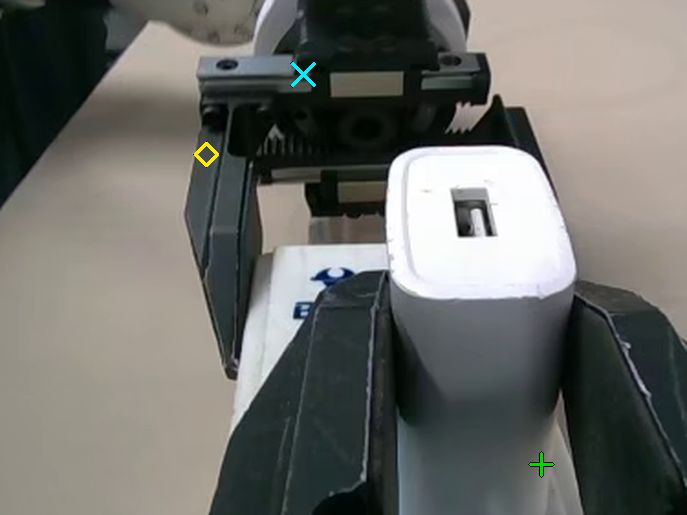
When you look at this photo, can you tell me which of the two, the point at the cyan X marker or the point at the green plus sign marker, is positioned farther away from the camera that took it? point at the cyan X marker
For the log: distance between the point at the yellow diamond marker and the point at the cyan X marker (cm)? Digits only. 3
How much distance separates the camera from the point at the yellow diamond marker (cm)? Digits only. 17
